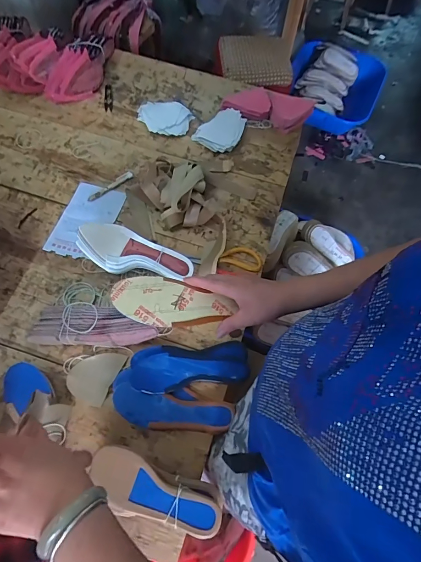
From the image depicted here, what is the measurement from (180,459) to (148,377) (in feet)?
0.534

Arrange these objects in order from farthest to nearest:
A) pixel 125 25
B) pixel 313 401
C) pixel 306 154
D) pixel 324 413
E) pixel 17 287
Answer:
pixel 306 154, pixel 125 25, pixel 17 287, pixel 313 401, pixel 324 413

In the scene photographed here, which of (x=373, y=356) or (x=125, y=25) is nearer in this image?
(x=373, y=356)

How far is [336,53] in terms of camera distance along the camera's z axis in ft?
6.588

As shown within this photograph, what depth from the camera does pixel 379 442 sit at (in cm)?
19.3

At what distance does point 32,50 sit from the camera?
0.915m

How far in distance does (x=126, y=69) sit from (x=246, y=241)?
2.294 feet

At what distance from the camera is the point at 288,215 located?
4.397 ft

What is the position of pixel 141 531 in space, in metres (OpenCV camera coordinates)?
(-0.119, 0.433, 0.602)

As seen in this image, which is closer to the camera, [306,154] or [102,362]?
[102,362]

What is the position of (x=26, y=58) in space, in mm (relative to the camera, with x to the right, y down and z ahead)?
(-488, -591, 921)

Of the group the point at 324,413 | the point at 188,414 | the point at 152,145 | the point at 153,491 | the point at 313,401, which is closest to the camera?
the point at 324,413

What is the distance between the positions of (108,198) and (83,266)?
200 millimetres

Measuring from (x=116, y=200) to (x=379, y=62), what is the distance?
2233 millimetres

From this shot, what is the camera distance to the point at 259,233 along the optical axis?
864mm

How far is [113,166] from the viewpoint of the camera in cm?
92.9

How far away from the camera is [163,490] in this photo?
1.799 ft

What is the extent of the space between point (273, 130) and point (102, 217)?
0.555m

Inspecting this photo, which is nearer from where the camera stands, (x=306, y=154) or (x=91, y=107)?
(x=91, y=107)

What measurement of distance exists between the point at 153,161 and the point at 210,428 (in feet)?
2.255

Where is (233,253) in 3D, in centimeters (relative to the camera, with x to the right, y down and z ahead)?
(5.5, -6.6, 83.5)

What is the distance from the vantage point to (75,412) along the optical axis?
26.69 inches

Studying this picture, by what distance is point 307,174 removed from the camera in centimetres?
190.7
